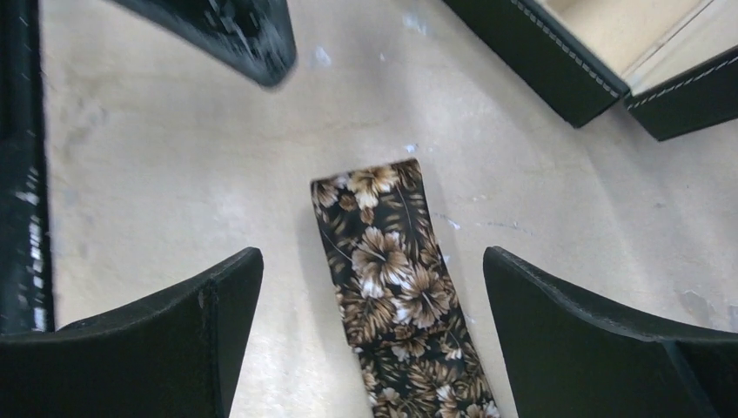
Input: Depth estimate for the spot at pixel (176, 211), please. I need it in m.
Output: 0.229 m, roughly.
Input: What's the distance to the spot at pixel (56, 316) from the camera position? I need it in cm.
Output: It's 21.9 cm away.
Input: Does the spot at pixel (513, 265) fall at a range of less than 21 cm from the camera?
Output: yes
